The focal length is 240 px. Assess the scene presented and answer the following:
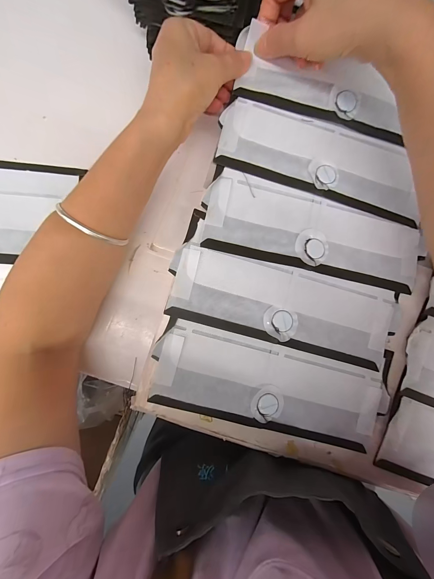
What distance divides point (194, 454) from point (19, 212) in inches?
13.14

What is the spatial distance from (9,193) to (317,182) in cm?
32.6

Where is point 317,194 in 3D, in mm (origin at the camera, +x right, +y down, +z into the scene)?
(105, -99, 248)

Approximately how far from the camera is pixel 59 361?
0.205 meters

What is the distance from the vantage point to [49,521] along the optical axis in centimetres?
14.7

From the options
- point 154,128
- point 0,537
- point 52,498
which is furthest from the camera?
point 154,128

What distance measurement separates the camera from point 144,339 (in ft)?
0.857

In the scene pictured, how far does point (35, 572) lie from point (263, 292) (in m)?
0.241

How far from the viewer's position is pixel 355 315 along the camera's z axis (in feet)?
0.830

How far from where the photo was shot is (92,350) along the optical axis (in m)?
0.255

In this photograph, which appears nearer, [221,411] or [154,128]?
[154,128]

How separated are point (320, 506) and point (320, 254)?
228mm

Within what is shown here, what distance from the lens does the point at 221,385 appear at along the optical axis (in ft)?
0.784

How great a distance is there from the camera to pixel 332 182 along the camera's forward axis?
0.249 m

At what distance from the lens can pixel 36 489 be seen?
0.489 feet

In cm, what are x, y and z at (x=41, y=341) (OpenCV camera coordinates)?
(-14.3, 4.3, 19.4)

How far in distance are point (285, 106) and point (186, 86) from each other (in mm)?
114

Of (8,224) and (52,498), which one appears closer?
(52,498)

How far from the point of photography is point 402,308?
25.6 cm

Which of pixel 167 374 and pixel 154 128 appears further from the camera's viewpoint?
pixel 167 374

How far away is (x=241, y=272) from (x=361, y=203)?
15.0 cm

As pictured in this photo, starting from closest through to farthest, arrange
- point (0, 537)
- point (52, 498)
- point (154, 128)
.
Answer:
point (0, 537), point (52, 498), point (154, 128)

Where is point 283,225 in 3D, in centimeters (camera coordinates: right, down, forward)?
(6.9, -6.7, 24.6)
